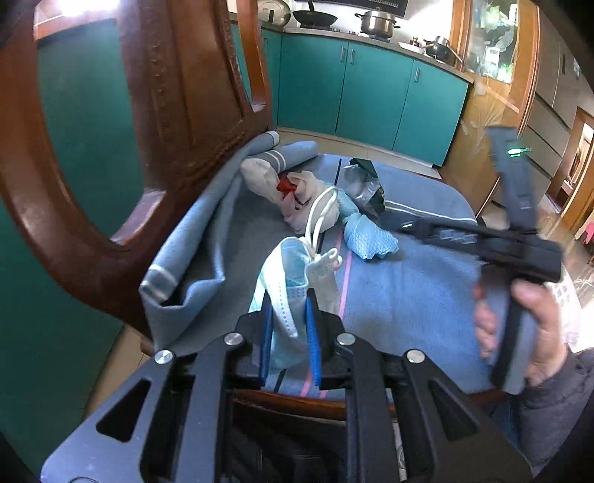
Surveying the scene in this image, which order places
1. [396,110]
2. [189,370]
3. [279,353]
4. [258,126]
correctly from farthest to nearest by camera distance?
[396,110]
[258,126]
[279,353]
[189,370]

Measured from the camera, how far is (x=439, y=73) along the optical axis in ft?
2.975

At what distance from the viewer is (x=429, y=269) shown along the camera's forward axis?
23.5cm

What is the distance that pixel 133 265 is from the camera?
5.11 inches

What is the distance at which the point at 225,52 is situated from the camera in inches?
7.83

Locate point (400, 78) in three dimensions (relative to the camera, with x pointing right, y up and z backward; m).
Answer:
(0.713, 1.013, -1.040)

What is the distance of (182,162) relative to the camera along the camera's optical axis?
0.175m

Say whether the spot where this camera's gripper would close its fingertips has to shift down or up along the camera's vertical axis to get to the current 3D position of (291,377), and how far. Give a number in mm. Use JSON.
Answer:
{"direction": "down", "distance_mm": 70}

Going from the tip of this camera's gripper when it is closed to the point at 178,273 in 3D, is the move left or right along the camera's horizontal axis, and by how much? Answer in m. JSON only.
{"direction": "left", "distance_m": 0.073}

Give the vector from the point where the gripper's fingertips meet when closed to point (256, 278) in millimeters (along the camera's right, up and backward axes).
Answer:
(-30, -3, -91)

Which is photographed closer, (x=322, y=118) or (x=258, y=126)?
(x=258, y=126)

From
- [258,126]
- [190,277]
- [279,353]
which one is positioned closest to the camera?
[279,353]

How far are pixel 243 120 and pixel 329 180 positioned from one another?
161mm

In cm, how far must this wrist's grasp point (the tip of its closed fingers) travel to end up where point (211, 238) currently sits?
8.7

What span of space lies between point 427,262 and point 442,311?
67mm

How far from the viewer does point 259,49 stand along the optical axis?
0.922 ft

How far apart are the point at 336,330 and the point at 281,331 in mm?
35

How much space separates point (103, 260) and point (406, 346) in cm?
24.5

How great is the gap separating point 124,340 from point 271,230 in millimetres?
668

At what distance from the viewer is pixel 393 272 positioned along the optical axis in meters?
0.233

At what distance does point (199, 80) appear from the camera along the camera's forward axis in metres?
0.172

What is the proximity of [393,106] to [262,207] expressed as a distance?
1.421 meters

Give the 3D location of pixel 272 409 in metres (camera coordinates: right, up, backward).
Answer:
(-0.012, -0.138, -0.147)

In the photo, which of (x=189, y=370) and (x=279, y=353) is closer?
(x=189, y=370)

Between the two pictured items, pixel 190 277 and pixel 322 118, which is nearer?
pixel 190 277

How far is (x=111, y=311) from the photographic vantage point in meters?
0.111

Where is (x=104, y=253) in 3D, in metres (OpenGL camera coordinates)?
(-0.111, -0.009, -0.105)
